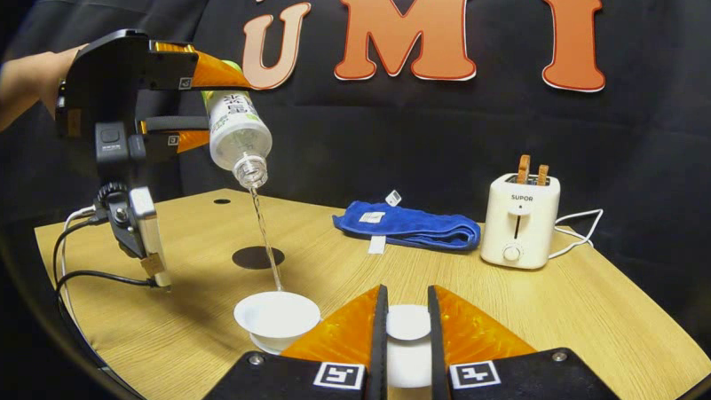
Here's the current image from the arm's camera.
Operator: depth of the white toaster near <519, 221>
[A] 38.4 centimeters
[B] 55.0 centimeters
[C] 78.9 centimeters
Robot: A
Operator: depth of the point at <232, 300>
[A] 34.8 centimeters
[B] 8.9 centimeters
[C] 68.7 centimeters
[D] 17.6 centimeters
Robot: A
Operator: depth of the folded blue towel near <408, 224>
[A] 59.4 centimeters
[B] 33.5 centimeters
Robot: A
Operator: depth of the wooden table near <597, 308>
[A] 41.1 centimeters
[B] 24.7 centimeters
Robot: B
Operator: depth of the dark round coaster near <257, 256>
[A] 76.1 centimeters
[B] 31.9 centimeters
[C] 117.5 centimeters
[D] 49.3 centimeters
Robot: D
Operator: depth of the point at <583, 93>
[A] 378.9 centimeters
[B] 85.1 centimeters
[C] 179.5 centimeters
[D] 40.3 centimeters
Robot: D
